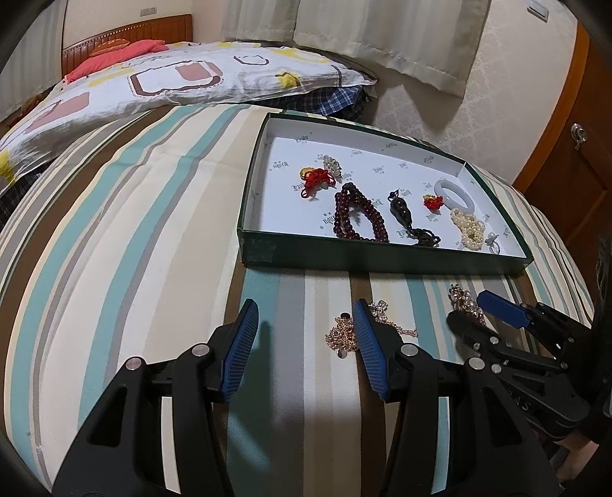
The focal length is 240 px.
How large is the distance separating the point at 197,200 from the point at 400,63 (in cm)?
97.2

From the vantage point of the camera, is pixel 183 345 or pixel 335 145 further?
pixel 335 145

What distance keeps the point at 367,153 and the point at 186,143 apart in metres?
0.244

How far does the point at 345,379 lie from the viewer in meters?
0.123

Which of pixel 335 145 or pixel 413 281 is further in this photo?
pixel 335 145

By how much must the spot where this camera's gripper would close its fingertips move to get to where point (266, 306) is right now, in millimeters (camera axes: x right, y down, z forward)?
(-25, 3, 14)

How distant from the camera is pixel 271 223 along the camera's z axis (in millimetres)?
188

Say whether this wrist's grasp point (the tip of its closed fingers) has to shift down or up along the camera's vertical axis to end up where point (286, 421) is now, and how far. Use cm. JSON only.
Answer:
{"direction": "down", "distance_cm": 6.0}

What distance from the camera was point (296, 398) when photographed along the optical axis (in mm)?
111

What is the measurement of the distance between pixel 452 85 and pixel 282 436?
0.988 m

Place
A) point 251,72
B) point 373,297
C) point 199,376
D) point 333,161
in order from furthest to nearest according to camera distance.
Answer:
point 251,72 → point 333,161 → point 373,297 → point 199,376

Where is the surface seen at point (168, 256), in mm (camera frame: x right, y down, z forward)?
(-101, 7, 151)

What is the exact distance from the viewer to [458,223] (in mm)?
240

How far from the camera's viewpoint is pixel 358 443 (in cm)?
9.6

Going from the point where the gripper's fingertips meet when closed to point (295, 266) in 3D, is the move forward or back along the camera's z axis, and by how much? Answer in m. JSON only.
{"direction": "forward", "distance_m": 0.034}

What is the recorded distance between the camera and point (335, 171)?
0.817ft

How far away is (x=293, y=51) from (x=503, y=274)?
1108mm

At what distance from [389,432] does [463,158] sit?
3.250 feet

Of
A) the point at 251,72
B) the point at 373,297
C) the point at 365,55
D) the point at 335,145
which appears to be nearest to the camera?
the point at 373,297

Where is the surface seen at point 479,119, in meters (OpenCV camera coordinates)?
(0.655, -0.481, 0.613)

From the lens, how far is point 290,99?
2.159 feet

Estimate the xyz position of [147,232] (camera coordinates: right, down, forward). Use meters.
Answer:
(-0.129, -0.012, 0.160)

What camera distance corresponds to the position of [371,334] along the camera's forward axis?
0.295ft

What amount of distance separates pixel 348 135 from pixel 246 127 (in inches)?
5.69

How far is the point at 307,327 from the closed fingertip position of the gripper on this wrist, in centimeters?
1.8

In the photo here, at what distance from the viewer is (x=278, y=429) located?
0.098 metres

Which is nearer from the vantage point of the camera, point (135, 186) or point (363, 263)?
point (363, 263)
